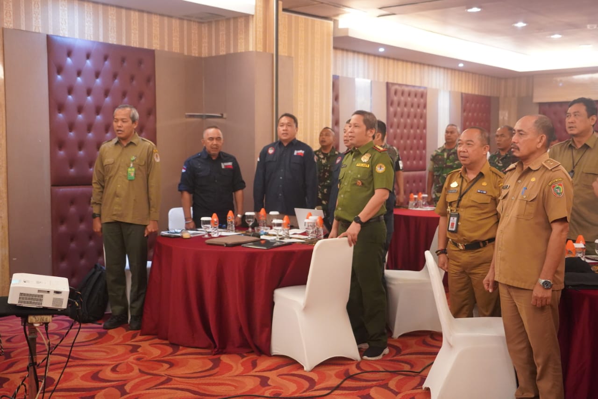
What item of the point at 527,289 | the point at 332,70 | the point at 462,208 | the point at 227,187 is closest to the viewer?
the point at 527,289

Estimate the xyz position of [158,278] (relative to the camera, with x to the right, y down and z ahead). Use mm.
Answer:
(-1017, 567, 4363)

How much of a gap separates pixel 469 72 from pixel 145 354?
6.68 m

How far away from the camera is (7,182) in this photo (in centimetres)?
519

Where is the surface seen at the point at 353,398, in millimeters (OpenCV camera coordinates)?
(303, 1106, 3367)

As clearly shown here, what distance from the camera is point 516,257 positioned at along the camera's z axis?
2.86m

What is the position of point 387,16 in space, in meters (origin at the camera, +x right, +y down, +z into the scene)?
(1.05, -2.18, 7.18)

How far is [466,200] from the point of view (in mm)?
3553

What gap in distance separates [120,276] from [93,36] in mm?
2411

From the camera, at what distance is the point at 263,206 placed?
5.61 meters

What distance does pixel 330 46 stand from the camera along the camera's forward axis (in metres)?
7.28

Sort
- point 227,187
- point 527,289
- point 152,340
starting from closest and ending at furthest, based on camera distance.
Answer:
point 527,289 < point 152,340 < point 227,187

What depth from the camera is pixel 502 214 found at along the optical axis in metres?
3.04

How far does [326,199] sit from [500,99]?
2396 mm

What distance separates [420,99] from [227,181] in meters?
4.87

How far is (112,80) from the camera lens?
19.2ft

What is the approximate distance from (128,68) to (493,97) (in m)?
4.58

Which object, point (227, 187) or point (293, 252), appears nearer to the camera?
point (293, 252)

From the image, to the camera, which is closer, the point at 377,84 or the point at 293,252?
the point at 293,252

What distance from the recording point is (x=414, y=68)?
30.3ft

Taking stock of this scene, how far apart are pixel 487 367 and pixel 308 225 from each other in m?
1.71

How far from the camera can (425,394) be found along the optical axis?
3.43 m

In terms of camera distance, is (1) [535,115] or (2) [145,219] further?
(2) [145,219]
